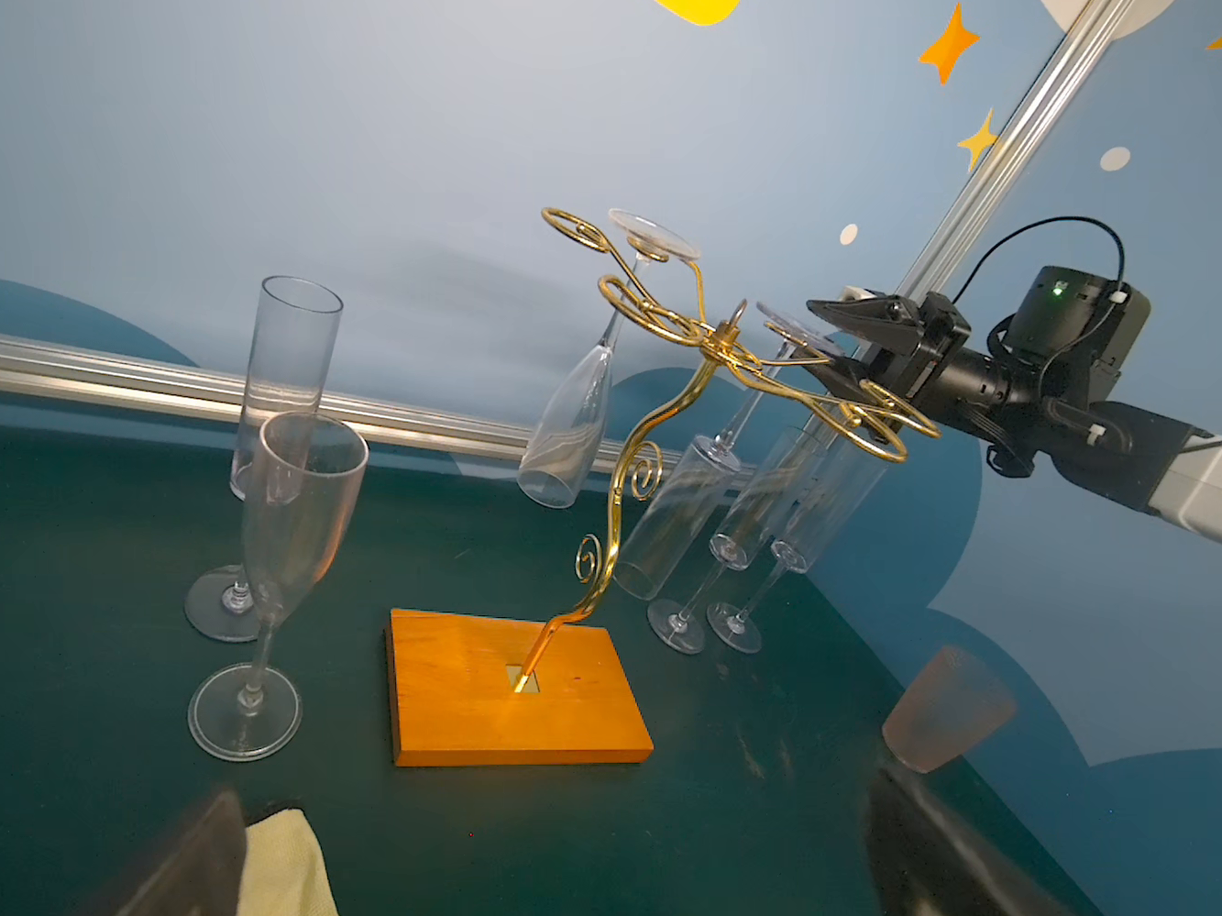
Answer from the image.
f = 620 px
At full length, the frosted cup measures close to 0.13m.
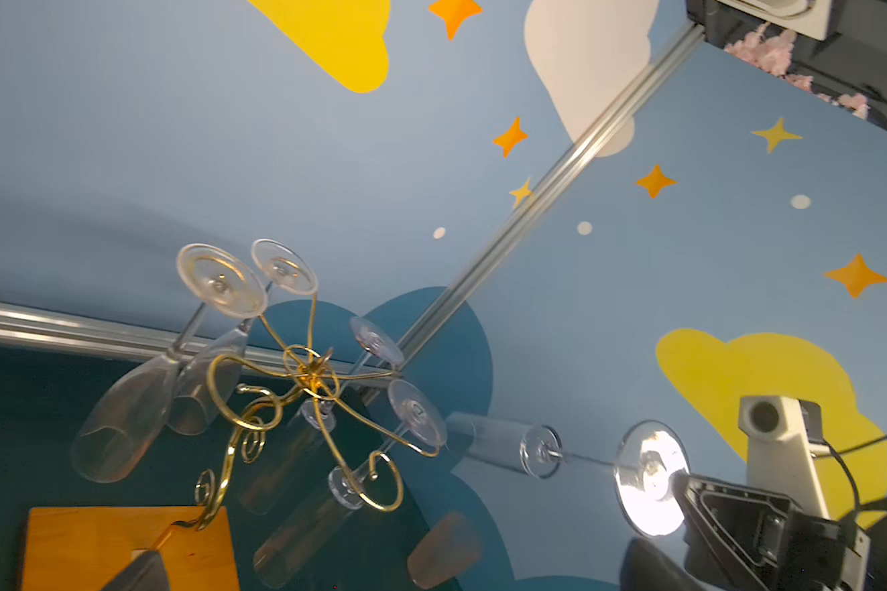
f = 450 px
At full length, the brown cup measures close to 0.13m.
